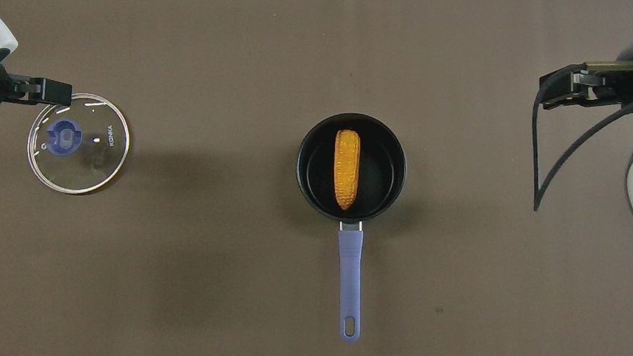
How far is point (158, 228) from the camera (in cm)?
86.0
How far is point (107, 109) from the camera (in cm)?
88.6
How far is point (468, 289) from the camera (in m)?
0.853
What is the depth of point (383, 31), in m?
0.918
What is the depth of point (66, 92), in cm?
66.8
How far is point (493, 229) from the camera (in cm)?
86.7
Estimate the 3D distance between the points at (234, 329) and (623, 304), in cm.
65.5
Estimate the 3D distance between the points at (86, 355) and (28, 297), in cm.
13.9
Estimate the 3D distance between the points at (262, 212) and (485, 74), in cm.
46.3
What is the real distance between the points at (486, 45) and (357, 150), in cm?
31.2
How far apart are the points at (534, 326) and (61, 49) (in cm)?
95.2
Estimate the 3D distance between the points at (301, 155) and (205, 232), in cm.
21.1
